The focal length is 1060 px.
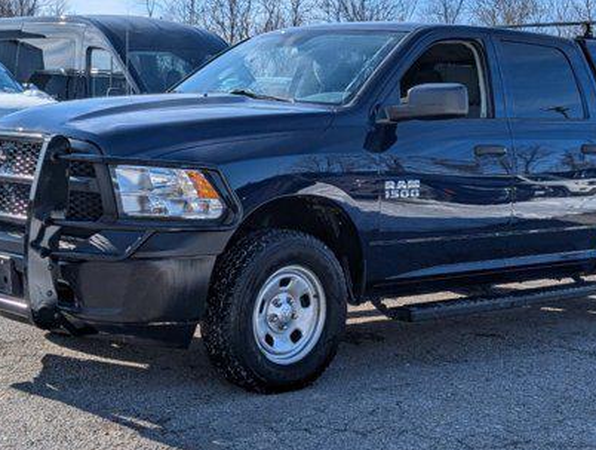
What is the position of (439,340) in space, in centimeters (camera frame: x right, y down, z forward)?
(89, 73, 669)

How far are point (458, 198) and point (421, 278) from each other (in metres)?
0.49

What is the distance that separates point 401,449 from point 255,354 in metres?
0.89

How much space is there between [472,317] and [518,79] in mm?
1881

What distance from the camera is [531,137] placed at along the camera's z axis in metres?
6.39

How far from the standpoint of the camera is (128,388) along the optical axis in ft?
17.0

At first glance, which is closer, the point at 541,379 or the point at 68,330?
the point at 68,330

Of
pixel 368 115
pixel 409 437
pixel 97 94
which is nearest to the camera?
pixel 409 437

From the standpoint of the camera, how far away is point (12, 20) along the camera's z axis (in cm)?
1618

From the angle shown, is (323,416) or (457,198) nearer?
(323,416)

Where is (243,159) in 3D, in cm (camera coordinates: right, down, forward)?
(-25, -30, 492)

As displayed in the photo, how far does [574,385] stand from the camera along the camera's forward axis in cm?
570

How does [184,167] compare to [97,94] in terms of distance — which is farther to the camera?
[97,94]

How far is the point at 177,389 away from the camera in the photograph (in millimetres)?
5179

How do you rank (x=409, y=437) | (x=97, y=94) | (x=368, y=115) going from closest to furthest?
(x=409, y=437)
(x=368, y=115)
(x=97, y=94)

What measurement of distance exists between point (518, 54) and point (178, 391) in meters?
3.05

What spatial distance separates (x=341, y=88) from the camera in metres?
5.70

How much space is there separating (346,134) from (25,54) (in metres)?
11.6

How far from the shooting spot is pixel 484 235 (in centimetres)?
609

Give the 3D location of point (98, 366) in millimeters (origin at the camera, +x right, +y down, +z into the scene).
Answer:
(-1046, 739, 5578)

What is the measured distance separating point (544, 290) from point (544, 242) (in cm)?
39

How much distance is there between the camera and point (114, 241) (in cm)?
461

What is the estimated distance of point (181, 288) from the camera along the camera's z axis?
4.71m
